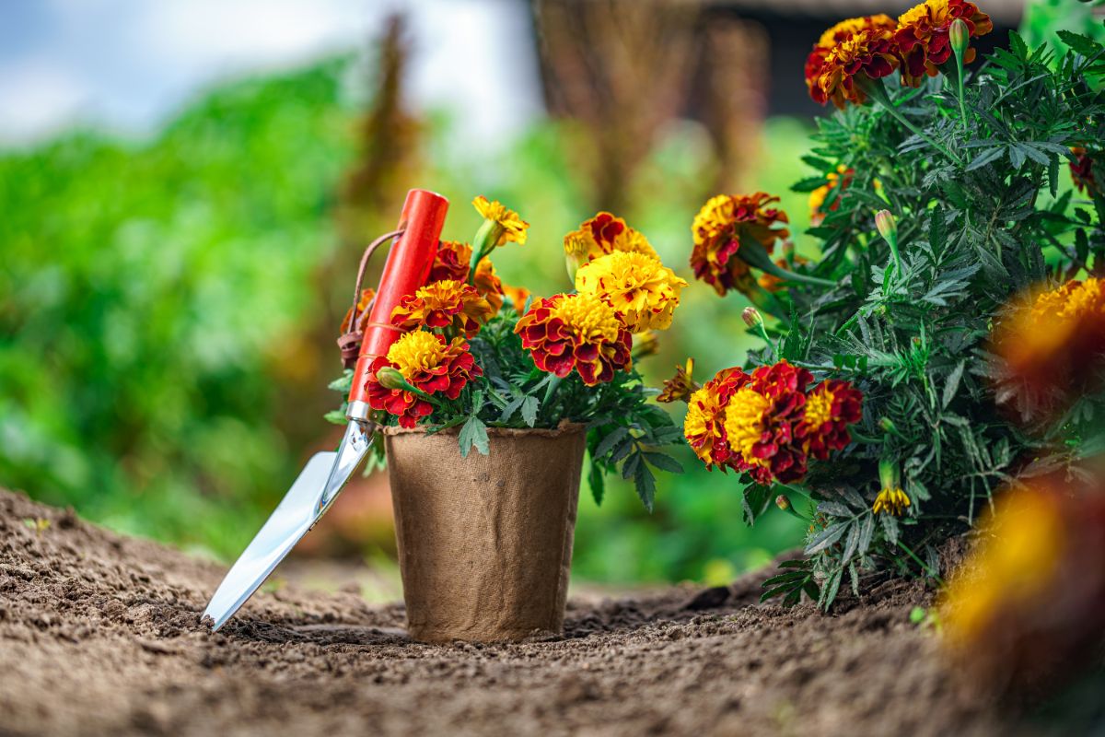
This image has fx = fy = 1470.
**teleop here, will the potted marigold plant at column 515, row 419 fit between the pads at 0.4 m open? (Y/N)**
Y.

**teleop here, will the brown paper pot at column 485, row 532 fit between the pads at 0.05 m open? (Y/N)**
N.

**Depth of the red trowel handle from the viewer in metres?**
0.770

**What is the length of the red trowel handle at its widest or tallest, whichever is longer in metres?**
0.124

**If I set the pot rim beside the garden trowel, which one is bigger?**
garden trowel

